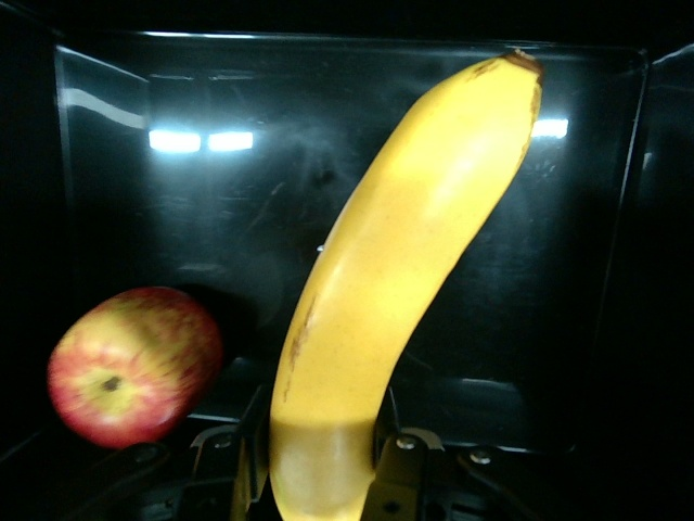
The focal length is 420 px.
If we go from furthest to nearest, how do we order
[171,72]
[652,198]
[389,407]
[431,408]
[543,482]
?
[431,408], [171,72], [652,198], [389,407], [543,482]

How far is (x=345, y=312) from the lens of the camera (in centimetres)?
11.1

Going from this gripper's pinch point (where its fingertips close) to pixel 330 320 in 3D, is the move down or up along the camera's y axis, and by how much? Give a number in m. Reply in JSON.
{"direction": "up", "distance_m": 0.048}

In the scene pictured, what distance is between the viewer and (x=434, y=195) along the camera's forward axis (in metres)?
0.105

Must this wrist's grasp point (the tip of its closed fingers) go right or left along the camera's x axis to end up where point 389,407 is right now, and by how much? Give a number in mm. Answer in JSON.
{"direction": "right", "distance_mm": 24}

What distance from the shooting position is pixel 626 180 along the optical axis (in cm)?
20.7

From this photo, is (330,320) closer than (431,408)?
Yes

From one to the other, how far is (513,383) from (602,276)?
2.94 inches

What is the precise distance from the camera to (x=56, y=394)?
0.620 ft

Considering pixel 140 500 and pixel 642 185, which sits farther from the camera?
pixel 642 185

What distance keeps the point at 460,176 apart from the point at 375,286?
3.5cm

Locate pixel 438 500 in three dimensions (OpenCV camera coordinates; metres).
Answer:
(0.022, 0.060, 0.106)

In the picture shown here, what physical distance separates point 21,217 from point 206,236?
0.293 ft

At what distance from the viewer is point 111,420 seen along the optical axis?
0.607 feet

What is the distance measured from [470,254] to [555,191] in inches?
2.07

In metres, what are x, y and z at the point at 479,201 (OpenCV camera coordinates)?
(0.033, -0.016, 0.107)

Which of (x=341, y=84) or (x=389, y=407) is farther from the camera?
(x=341, y=84)

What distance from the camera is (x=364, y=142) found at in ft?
0.705

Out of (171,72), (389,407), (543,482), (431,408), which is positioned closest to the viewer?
(543,482)

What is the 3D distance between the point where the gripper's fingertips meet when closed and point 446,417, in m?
0.105

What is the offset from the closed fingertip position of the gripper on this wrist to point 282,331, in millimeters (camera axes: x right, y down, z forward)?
(-28, -24, 76)

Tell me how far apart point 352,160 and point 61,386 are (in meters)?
0.173

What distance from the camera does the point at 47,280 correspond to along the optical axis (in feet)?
0.753

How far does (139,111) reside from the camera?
22.2cm

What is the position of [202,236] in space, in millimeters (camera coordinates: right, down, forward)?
(-82, -16, 233)

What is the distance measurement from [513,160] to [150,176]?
0.196 m

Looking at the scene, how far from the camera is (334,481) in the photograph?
0.399ft
